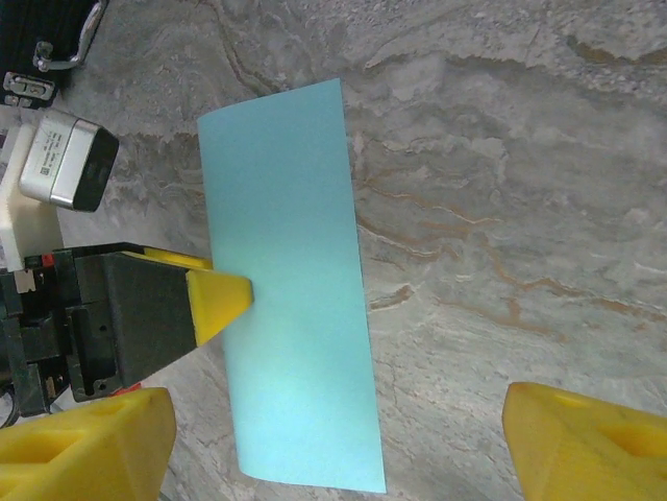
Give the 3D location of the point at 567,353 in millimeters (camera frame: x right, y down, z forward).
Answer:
(78, 34, 135)

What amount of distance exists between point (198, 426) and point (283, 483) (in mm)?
100

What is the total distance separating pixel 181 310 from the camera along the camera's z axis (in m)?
0.182

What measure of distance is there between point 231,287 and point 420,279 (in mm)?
98

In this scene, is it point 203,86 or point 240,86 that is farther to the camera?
point 203,86

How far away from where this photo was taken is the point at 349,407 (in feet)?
0.666

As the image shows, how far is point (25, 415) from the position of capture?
0.530 feet

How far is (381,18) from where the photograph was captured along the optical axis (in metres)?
0.171

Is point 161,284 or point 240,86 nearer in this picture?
point 161,284

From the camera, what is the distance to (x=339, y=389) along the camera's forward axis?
0.207m

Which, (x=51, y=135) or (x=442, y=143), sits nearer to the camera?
(x=442, y=143)

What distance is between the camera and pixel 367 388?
0.195m

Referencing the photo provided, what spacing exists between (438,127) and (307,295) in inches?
4.20

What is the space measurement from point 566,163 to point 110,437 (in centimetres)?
14.2

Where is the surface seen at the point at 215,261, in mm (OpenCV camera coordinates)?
(-79, 7, 270)

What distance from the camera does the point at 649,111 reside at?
0.377ft

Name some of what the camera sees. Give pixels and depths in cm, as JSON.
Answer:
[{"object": "paper", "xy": [288, 282], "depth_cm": 22.5}]

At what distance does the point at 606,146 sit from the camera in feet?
0.402
